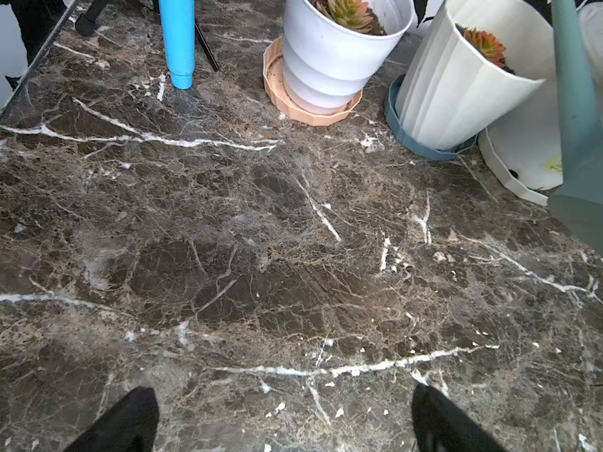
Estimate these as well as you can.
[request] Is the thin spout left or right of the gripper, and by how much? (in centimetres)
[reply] right by 22.1
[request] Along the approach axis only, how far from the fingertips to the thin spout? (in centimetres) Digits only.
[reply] 15.4
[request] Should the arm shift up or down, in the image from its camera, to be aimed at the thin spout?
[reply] up
